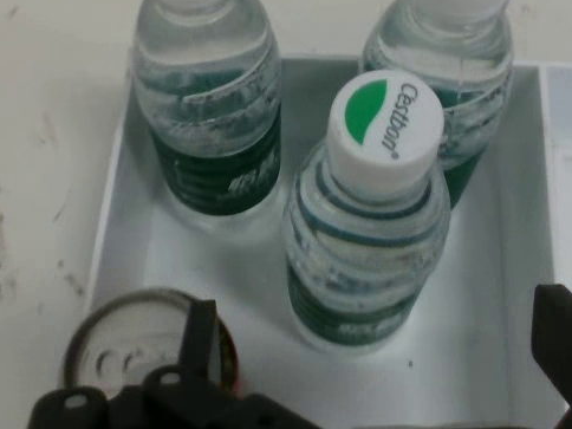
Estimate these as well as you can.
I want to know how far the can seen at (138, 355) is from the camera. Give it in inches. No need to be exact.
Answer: 10 inches.
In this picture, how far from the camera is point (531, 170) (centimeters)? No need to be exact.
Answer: 33 centimeters.
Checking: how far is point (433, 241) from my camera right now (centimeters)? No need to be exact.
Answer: 24 centimeters.
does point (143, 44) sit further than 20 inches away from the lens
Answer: No.
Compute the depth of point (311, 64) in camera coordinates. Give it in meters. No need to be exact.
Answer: 0.34 meters.
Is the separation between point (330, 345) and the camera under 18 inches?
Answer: Yes.
